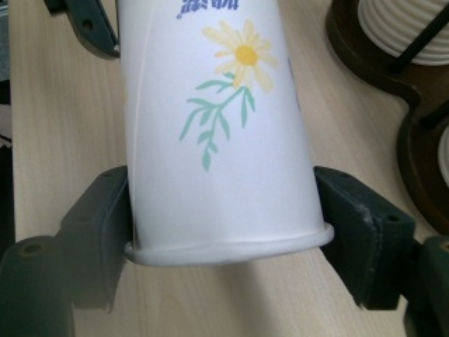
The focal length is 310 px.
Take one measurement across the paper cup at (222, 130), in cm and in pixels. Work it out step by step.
True span ≈ 4.0 cm
Endpoints: (127, 133), (304, 128)
Span in the image = √((304 - 127)² + (133 - 128)²) = 177 px
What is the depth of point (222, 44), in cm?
6.4
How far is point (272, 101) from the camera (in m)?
0.064
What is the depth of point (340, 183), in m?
0.076
